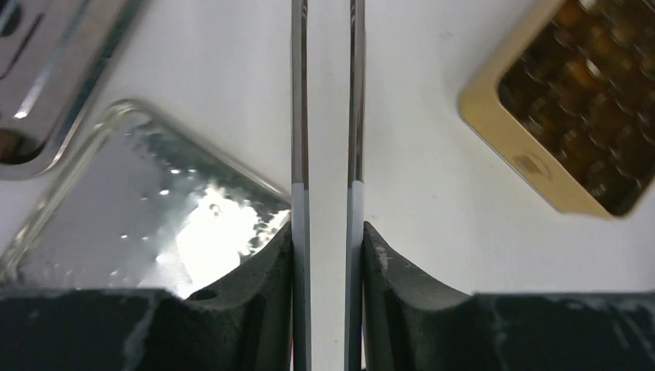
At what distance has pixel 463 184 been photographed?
33.3 cm

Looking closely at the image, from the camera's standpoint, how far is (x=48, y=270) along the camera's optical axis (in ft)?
0.88

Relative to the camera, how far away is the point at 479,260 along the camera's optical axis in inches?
13.28

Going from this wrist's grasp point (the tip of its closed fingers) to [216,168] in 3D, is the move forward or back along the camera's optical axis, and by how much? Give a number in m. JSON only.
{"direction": "forward", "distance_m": 0.141}

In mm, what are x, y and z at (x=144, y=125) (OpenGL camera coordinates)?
(-159, 51, -280)

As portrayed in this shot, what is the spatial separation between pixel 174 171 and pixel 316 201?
0.411 ft

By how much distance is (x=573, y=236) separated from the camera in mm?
356

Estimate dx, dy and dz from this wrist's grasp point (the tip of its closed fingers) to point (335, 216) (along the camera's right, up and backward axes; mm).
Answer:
(4, -9, -162)

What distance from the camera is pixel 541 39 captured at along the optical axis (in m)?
0.29

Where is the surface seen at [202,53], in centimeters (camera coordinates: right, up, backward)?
(-11.3, 11.5, -28.9)

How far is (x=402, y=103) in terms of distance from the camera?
1.050ft

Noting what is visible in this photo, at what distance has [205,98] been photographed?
0.951ft

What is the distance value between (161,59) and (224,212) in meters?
0.14

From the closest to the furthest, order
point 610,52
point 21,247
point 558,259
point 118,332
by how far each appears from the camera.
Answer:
point 118,332 → point 21,247 → point 610,52 → point 558,259

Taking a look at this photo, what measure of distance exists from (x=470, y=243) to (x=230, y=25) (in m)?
0.31

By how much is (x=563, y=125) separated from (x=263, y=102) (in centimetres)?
27.3

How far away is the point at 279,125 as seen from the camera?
0.987 ft

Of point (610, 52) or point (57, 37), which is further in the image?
point (610, 52)

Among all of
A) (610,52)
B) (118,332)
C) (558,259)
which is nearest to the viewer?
(118,332)

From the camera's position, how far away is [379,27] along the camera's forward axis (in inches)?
12.39

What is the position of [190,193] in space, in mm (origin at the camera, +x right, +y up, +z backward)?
(-123, -6, -287)

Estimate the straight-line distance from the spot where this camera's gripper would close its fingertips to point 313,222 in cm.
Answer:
16.0

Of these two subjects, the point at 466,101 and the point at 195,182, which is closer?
the point at 195,182

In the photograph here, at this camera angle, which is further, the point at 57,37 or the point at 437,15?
the point at 437,15

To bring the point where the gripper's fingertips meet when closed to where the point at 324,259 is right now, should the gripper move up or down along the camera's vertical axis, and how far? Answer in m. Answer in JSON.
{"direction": "down", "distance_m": 0.049}

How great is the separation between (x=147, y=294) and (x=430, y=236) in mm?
316

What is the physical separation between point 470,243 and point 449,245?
23 millimetres
